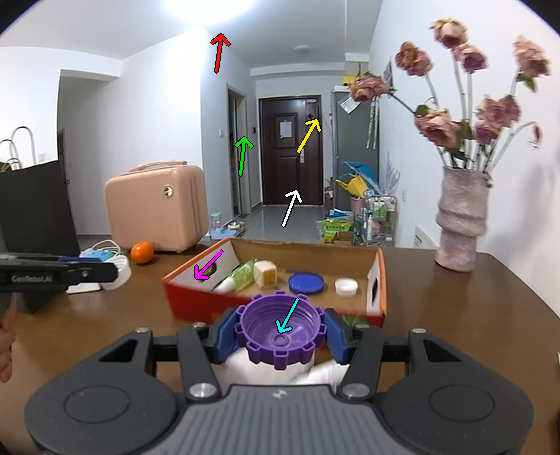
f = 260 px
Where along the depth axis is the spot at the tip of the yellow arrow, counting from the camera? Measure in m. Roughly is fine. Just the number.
4.3
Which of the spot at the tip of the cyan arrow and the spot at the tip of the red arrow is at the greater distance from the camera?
spot at the tip of the red arrow
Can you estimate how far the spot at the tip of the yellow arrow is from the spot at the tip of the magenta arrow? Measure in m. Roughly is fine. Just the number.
4.6
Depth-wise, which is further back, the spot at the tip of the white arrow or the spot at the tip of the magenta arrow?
spot at the tip of the white arrow
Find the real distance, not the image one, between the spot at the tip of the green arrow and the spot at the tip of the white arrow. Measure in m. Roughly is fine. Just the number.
1.5
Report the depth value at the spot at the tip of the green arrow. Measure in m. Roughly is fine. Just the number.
4.0
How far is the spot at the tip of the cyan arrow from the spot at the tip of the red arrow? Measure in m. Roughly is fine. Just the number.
3.7
